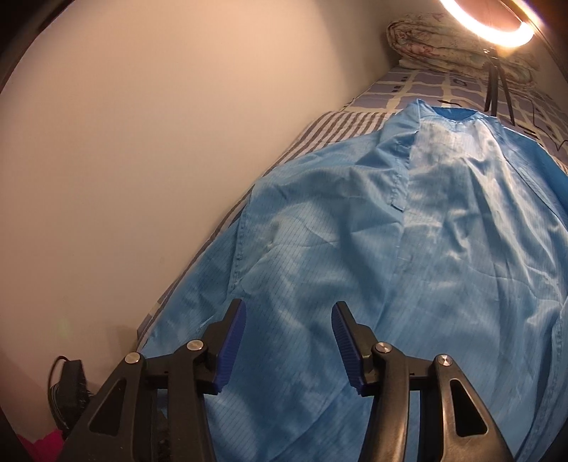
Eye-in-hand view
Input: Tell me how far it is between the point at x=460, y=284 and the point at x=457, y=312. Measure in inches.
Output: around 1.2 in
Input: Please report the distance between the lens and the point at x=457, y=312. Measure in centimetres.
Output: around 15.4 cm
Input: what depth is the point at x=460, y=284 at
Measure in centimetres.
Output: around 16.6 cm
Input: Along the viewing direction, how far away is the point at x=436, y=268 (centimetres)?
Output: around 18.6 cm
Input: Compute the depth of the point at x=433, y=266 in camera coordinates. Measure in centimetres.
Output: around 18.9 cm
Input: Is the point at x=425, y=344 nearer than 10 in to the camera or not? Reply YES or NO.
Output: YES
